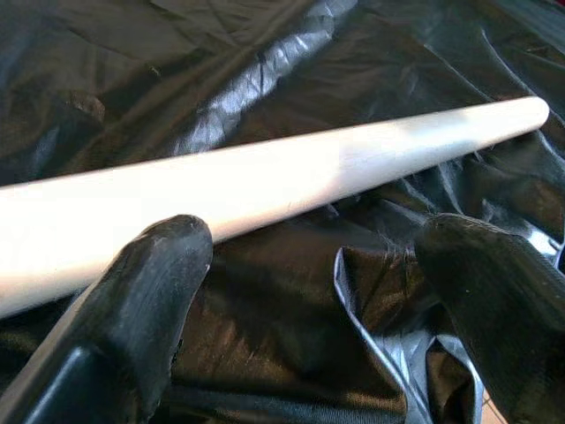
Q1. depth of the leg seen at (x=266, y=177)
A1. Roughly 140 mm

Q2. What's the distance from my viewpoint to pixel (x=378, y=234)?
A2. Roughly 165 mm

Q3. Which of these two is further from the camera: pixel (x=194, y=74), pixel (x=462, y=93)?
A3. Pixel (x=462, y=93)

Q4. pixel (x=165, y=226) or pixel (x=187, y=82) nearer to camera
A4. Pixel (x=165, y=226)

Q5. Guess how far pixel (x=395, y=150) is from the lens.
A5. Roughly 180 mm

Q6. Could you estimate how far pixel (x=33, y=326) is from the camera?
A6. Roughly 113 mm

